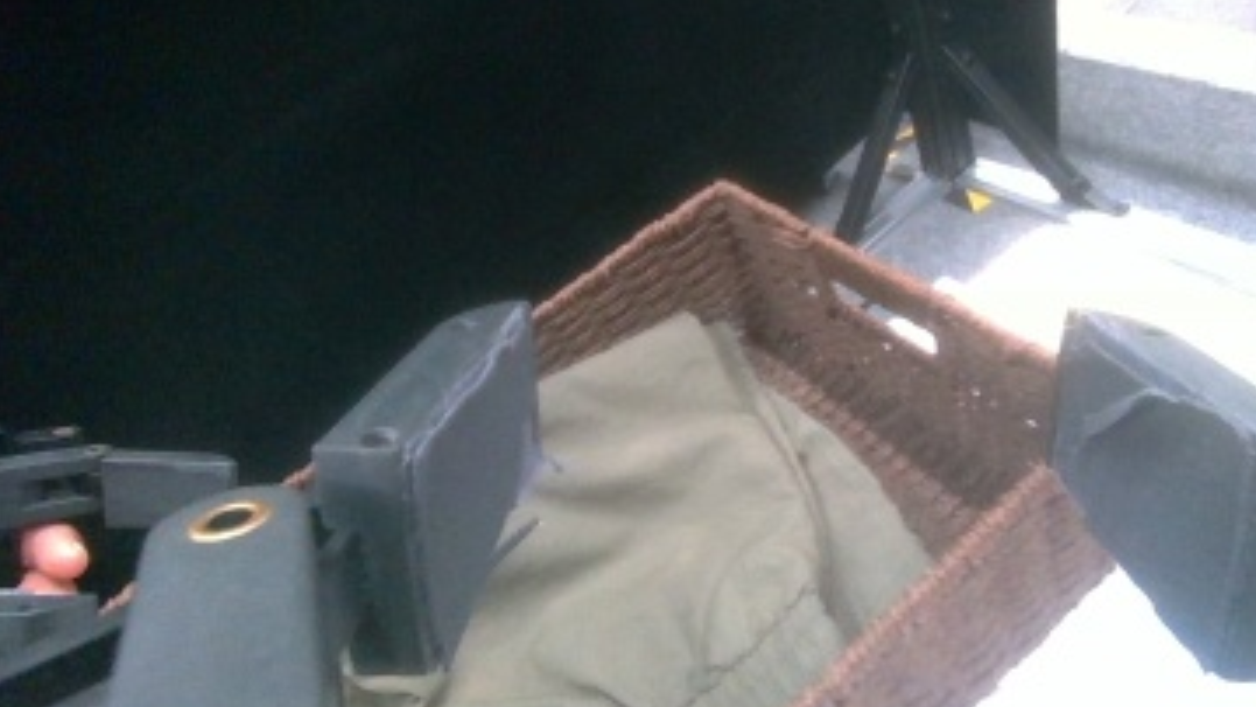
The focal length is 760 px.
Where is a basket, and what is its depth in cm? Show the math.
Location: (939, 414)
Opposite edges: (683, 205), (1016, 664)
Size in pixels = √((1016 - 683)² + (664 - 205)²) = 567 px
True size ≈ 28.2 cm
Distance from the camera = focal length · true size / size in pixels = 760 · 28.2 / 567 = 37.8 cm
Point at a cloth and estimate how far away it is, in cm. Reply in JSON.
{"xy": [715, 554], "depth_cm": 38.7}
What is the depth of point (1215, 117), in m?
1.484
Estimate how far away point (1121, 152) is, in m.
1.501
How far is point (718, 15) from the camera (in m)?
1.188
